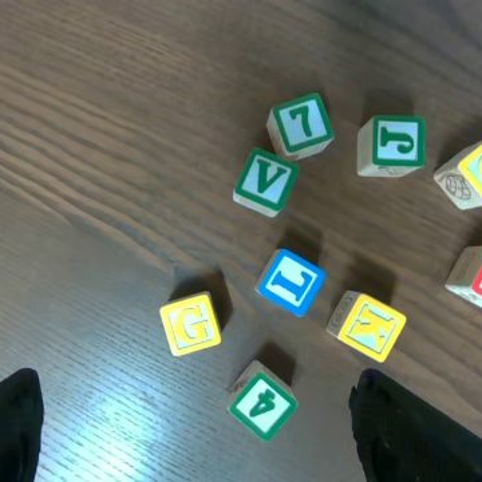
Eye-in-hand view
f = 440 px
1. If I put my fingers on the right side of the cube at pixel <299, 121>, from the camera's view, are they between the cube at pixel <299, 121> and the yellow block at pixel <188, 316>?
no
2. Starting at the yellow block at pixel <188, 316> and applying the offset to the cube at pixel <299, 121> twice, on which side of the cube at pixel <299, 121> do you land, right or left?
right
